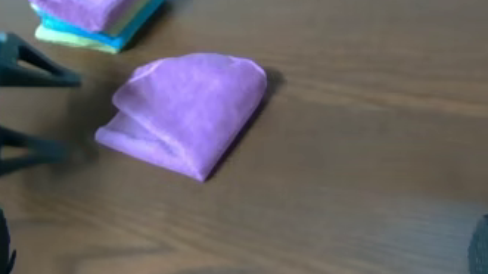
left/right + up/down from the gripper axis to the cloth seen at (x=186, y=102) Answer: left by 5.3 cm, down by 16.1 cm
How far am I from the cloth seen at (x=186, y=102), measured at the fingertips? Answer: roughly 40.2 cm
